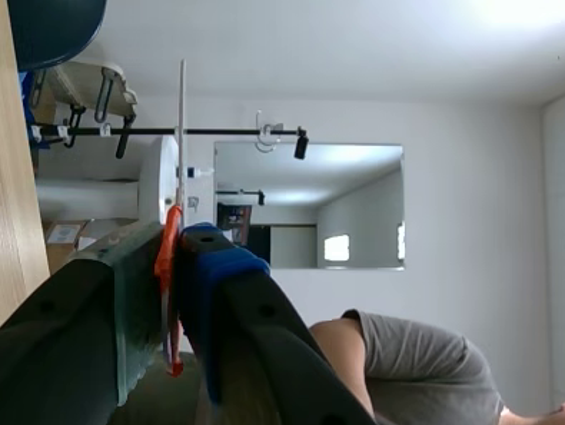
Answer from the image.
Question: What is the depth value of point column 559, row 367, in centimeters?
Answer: 256.6 centimeters

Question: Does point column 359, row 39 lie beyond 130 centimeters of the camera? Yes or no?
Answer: Yes

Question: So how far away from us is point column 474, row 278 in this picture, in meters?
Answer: 2.639 meters

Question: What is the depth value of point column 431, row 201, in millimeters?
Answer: 2643 millimeters

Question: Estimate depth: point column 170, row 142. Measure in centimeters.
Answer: 222.0 centimeters

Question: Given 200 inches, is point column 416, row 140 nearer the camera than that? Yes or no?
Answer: Yes

